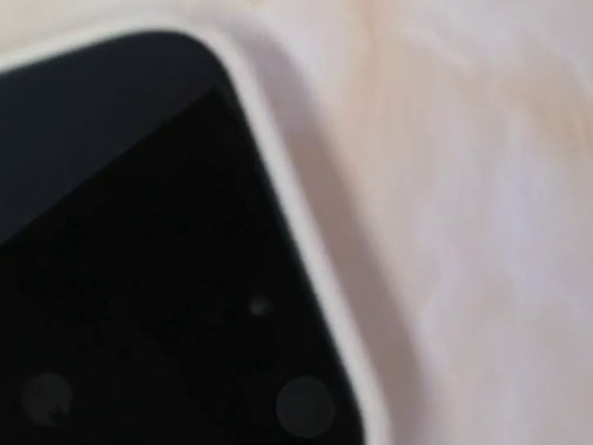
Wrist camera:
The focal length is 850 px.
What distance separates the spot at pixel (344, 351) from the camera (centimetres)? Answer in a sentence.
The depth at the spot at pixel (344, 351) is 10.5 centimetres.

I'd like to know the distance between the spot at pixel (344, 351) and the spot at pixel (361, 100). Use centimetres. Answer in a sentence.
The direct distance between the spot at pixel (344, 351) and the spot at pixel (361, 100) works out to 3.9 centimetres.

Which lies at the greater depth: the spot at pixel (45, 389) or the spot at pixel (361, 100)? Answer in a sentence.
Of the spot at pixel (45, 389) and the spot at pixel (361, 100), the one sitting further away is the spot at pixel (361, 100).

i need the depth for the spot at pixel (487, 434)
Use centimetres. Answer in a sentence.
Along the camera's viewing axis, the spot at pixel (487, 434) is 10.8 centimetres out.

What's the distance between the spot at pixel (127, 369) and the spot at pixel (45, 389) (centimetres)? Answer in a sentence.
The distance separating the spot at pixel (127, 369) and the spot at pixel (45, 389) is roughly 1.0 centimetres.

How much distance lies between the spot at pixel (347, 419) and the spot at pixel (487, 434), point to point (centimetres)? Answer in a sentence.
A straight line from the spot at pixel (347, 419) to the spot at pixel (487, 434) would be 2.0 centimetres long.

